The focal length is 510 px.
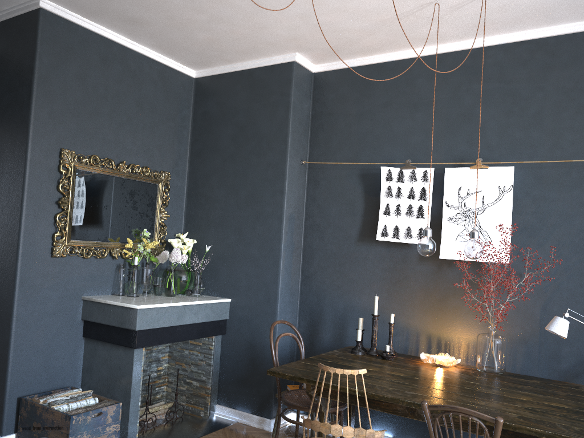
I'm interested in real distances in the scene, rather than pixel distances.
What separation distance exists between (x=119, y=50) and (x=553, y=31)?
3.16 metres

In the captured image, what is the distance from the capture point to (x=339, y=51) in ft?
13.1

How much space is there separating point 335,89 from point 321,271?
152 centimetres

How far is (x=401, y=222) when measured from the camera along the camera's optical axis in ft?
12.3

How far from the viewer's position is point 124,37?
3980 mm

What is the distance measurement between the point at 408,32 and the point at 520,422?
2618mm

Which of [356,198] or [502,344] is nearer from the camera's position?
[502,344]

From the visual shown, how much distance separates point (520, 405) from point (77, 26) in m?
3.74

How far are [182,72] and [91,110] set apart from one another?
3.48 feet

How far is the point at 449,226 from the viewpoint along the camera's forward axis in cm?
354

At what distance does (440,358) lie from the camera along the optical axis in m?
3.37

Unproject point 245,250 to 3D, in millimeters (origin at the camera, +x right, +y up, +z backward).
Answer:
(-389, -197, -4228)

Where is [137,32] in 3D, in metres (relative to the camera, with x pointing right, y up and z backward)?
(-1.18, 1.49, -3.87)

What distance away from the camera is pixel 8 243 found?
3429 mm

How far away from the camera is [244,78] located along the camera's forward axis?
4.37 metres

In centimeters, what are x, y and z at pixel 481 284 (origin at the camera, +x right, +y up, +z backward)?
(131, -40, -349)

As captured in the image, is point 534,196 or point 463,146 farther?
point 463,146

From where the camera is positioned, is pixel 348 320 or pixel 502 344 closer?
pixel 502 344

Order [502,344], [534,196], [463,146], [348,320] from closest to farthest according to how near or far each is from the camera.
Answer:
[502,344] → [534,196] → [463,146] → [348,320]

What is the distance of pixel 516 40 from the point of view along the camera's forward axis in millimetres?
3475

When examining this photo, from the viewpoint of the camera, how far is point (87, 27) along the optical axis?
3.72 meters

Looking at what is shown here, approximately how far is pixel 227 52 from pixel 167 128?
842 millimetres

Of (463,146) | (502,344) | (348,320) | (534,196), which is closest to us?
(502,344)
